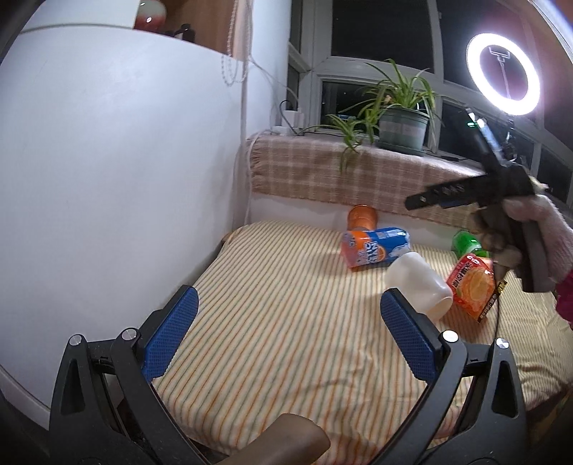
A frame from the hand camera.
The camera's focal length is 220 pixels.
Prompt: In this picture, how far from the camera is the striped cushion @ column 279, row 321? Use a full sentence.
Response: In this image, the depth of the striped cushion @ column 279, row 321 is roughly 27 cm.

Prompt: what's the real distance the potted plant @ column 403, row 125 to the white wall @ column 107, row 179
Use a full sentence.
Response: A string stretched from the potted plant @ column 403, row 125 to the white wall @ column 107, row 179 would measure 60 cm.

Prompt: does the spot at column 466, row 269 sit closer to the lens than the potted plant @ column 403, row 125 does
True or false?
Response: True

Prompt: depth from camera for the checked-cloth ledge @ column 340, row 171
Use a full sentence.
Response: The checked-cloth ledge @ column 340, row 171 lies at roughly 46 cm from the camera.

